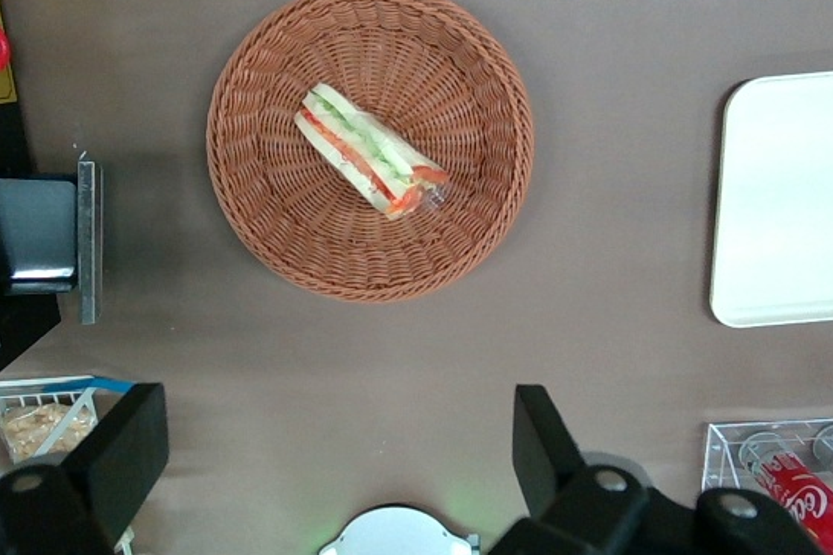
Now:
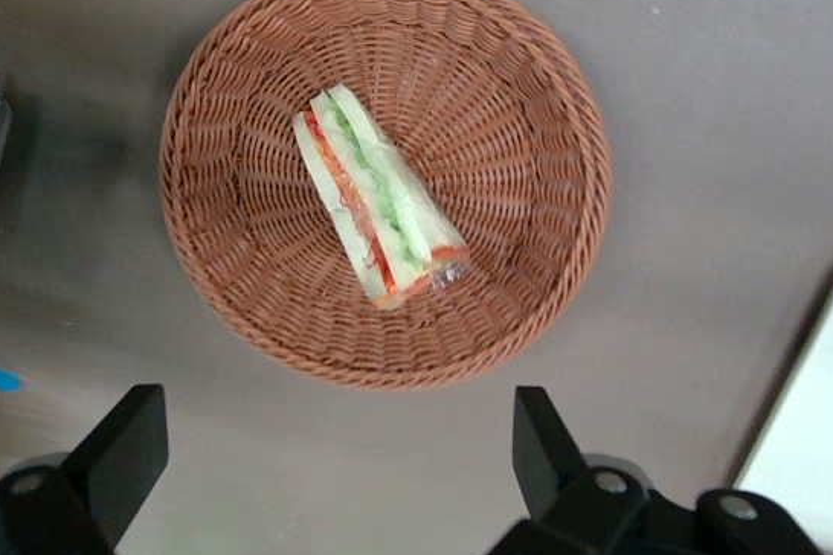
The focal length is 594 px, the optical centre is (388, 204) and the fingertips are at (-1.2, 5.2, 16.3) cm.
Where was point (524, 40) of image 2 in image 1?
[433, 12]
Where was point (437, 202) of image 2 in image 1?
[413, 145]
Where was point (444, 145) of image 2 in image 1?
[405, 103]
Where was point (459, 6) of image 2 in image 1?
[383, 3]
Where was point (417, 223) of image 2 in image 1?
[397, 153]
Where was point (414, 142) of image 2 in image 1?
[383, 108]
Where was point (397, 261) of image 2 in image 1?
[391, 181]
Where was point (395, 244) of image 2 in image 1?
[386, 170]
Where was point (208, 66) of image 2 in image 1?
[226, 97]
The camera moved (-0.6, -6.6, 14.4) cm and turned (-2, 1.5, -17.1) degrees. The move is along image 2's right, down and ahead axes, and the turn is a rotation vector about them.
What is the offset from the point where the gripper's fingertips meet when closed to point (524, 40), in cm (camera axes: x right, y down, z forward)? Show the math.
Match in image 1: (433, 12)
Lens distortion: small
Without the rotation = (433, 12) rotated by (2, -1.5, 17.1) degrees = (476, 9)
Disparity in x = 476 − 524 = -48 px
Pixels from centre = 476 − 388 = 88 px
Depth = (focal length × move right − pixels from centre × move ahead) ÷ disparity = (594 × (-0.6) − 88 × 14.4) ÷ (-48) = (-356.4 − 1267.2) ÷ (-48) = -1623.6 ÷ (-48) = 33.8 cm
Right of the camera = (x − centre x) × depth ÷ focal length = (524 − 388) × 33.8 ÷ 594 = 7.7 cm
Down from the camera = (y − centre y) × depth ÷ focal length = (40 − 204) × 33.8 ÷ 594 = -9.3 cm
From the fingertips = (right, down, depth) − fingertips = (7.7, -9.3, 33.8) − (-1.2, 5.2, 16.3) = (8.9, -14.5, 17.5) cm
Between the fingers? no
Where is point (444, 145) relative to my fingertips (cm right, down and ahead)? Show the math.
Match in image 1: (405, 103)
Lens distortion: small
Without the rotation = (405, 103) rotated by (2, -1.5, 17.1) degrees = (422, 89)
Disparity in y = 89 − 145 = -56 px
Pixels from centre = 89 − 204 = -115 px
Depth = (focal length × move down − pixels from centre × move ahead) ÷ disparity = (594 × (-6.6) − (-115) × 14.4) ÷ (-56) = (-3920.4 − (-1656)) ÷ (-56) = -2264.4 ÷ (-56) = 40.4 cm
Right of the camera = (x − centre x) × depth ÷ focal length = (444 − 388) × 40.4 ÷ 594 = 3.8 cm
Down from the camera = (y − centre y) × depth ÷ focal length = (145 − 204) × 40.4 ÷ 594 = -4.0 cm
From the fingertips = (right, down, depth) − fingertips = (3.8, -4.0, 40.4) − (-1.2, 5.2, 16.3) = (5.0, -9.2, 24.1) cm
Between the fingers? no
